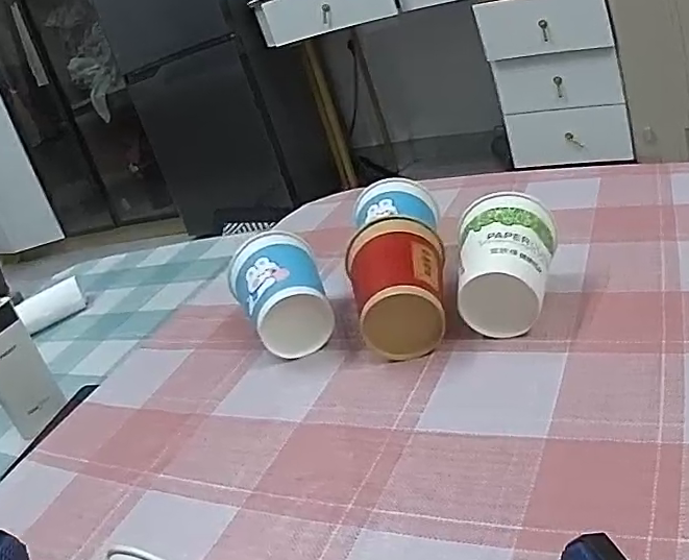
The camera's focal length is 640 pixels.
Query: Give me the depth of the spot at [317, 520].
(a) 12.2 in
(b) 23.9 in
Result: (a)
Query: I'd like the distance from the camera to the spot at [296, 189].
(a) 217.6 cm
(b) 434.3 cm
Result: (a)
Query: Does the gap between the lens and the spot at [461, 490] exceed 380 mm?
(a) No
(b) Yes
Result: (a)
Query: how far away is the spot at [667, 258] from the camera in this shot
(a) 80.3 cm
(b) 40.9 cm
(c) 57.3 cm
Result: (b)
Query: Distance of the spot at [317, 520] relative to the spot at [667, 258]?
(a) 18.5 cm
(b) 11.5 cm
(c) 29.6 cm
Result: (c)
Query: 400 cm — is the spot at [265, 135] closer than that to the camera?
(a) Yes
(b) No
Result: (a)
